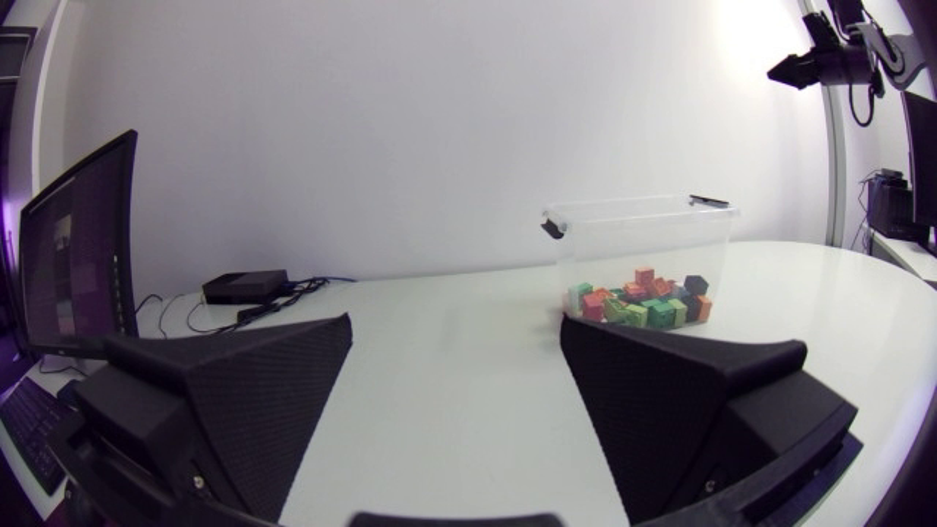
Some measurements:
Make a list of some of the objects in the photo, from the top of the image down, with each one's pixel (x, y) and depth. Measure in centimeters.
1. clear plastic box: [656, 262]; 37.4 cm
2. colored cube: [644, 275]; 38.0 cm
3. colored cube: [697, 286]; 37.9 cm
4. black power adapter box: [259, 287]; 69.5 cm
5. colored cube: [659, 287]; 38.4 cm
6. colored cube: [634, 292]; 39.2 cm
7. colored cube: [592, 308]; 40.2 cm
8. colored cube: [615, 312]; 40.2 cm
9. colored cube: [661, 315]; 39.6 cm
10. colored cube: [636, 315]; 40.1 cm
11. colored cube: [680, 319]; 39.6 cm

